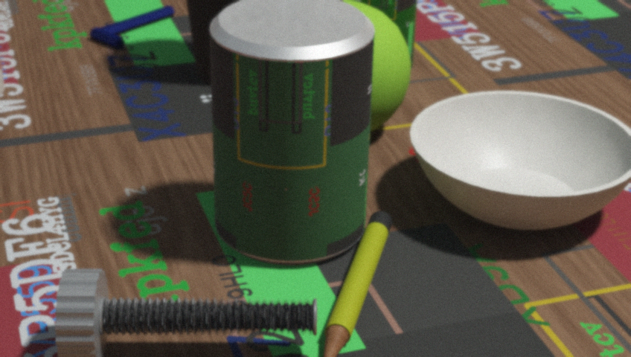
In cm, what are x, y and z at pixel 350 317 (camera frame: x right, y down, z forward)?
(1.5, 5.9, 47.7)

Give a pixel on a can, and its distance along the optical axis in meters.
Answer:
(291, 127), 0.490 meters

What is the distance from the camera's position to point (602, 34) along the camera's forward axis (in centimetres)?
79.4

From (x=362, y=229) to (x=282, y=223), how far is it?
50 mm

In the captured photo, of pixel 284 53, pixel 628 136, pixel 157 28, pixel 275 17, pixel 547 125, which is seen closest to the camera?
pixel 284 53

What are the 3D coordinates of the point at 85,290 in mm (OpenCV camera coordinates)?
(-91, 44, 445)

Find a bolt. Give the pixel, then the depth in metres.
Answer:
(105, 316), 0.453 metres

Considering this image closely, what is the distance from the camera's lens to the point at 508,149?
613 mm

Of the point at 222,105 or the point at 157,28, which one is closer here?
the point at 222,105

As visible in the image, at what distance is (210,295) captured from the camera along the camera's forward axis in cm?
50.7

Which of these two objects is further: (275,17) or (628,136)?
(628,136)

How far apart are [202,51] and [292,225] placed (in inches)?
8.52

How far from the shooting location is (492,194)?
522mm

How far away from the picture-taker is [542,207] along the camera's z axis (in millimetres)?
522

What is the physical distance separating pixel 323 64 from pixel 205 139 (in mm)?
177

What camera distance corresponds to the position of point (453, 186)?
53.5 cm

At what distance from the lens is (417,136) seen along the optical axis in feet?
1.880

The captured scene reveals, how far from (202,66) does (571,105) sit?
0.232 meters

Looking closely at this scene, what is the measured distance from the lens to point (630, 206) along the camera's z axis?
22.98 inches
